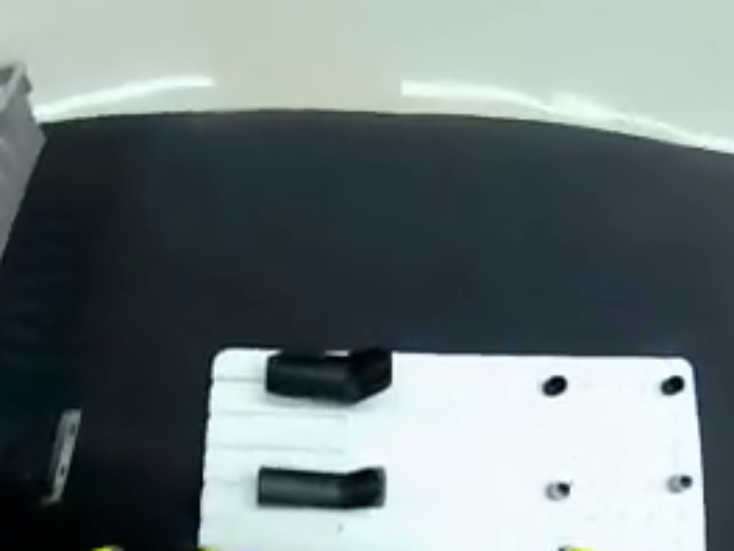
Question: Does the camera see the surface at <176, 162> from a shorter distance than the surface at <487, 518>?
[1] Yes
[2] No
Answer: [2]

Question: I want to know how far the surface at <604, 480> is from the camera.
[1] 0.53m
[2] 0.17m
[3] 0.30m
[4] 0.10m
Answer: [3]

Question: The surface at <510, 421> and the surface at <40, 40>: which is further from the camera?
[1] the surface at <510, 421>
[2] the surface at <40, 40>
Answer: [2]

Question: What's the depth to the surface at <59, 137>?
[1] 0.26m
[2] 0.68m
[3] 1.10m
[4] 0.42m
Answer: [4]

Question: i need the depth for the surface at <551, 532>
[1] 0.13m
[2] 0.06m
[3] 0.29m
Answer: [3]

